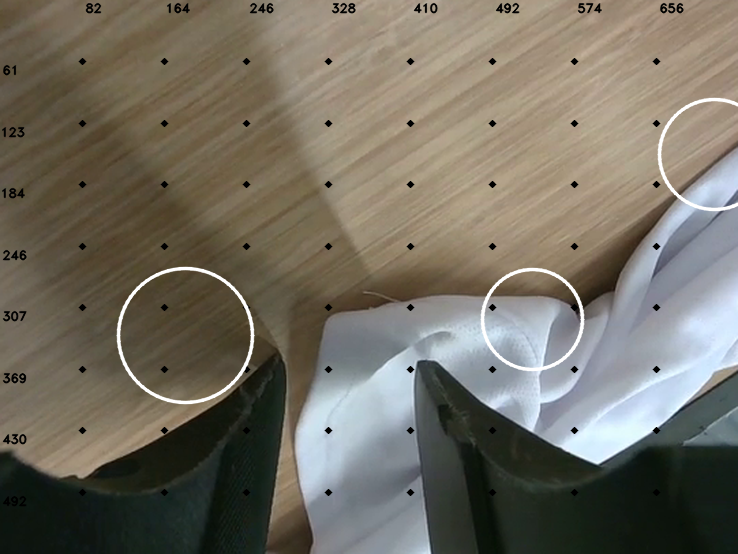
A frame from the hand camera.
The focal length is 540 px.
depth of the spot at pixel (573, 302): 21.0 centimeters.
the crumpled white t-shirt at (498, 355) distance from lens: 15.3 centimeters.
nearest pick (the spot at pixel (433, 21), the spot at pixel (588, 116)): The spot at pixel (433, 21).
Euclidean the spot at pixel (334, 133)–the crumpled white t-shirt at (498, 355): 8.1 centimeters.
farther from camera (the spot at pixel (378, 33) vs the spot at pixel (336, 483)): The spot at pixel (336, 483).
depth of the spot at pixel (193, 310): 12.1 centimeters.
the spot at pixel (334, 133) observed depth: 10.8 centimeters.
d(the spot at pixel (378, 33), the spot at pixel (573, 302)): 14.6 centimeters.
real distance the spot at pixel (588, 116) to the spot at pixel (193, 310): 11.1 centimeters.
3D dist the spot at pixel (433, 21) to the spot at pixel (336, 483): 17.5 centimeters.
